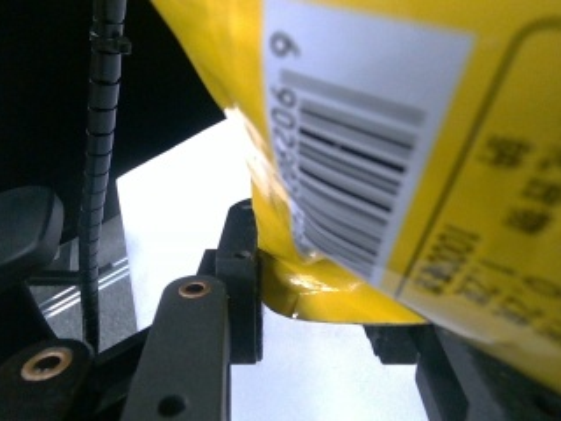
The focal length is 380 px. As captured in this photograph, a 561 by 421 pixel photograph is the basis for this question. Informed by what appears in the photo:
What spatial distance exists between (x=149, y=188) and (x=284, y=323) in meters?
0.20

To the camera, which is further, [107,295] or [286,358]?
[107,295]

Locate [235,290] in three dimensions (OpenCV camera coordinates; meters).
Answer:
(-0.009, 0.017, 0.080)

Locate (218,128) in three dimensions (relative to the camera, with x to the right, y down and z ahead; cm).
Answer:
(-6.2, -8.2, 38.2)

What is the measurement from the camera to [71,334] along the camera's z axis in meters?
1.16

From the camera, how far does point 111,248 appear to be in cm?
137.9

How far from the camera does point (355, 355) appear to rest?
20.1 centimetres

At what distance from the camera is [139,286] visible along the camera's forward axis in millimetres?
286

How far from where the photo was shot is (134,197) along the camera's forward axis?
35.9cm

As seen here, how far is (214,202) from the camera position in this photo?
1.038ft

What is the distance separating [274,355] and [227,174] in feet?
0.55

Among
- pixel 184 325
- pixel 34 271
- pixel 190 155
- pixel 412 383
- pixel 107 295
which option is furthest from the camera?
pixel 107 295

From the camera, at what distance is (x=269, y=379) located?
20.9 centimetres

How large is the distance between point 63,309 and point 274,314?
124.9 centimetres

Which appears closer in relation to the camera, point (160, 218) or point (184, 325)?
point (184, 325)

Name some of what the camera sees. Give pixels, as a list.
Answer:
- white printed barcode label (360, 139)

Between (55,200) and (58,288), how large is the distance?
1.23m

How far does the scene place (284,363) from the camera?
21.2 centimetres
